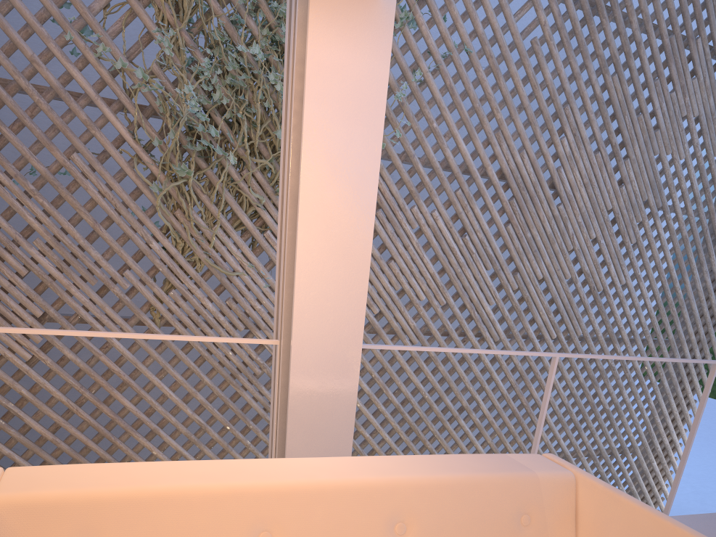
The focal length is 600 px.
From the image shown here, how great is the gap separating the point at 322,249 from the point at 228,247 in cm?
141

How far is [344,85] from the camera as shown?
1.22 meters

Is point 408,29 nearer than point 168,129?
No

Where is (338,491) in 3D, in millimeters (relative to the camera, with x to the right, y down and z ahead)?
(-30, 321, 864)

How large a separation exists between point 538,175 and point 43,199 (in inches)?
90.7

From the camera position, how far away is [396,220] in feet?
10.1

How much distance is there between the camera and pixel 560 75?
3.44 metres

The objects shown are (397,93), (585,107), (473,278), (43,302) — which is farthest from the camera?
(585,107)

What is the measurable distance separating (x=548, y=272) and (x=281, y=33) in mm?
1762

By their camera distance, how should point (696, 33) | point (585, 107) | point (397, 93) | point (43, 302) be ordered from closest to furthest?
point (43, 302), point (397, 93), point (585, 107), point (696, 33)

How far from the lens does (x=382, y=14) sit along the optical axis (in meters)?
1.24

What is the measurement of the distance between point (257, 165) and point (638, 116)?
6.97ft

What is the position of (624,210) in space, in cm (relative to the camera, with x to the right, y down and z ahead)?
(150, -30, 373)

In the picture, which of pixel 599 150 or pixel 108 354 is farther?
pixel 108 354

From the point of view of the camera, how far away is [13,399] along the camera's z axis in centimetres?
371

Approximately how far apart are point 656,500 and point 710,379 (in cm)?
317

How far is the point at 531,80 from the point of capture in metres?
3.36

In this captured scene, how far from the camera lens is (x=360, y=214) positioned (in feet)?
4.09

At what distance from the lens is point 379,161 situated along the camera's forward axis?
1.25 metres

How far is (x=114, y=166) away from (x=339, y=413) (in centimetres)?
309

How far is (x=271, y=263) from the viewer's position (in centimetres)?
289

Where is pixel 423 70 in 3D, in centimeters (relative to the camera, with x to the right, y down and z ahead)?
(28, -79, 310)

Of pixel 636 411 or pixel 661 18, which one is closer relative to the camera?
pixel 661 18
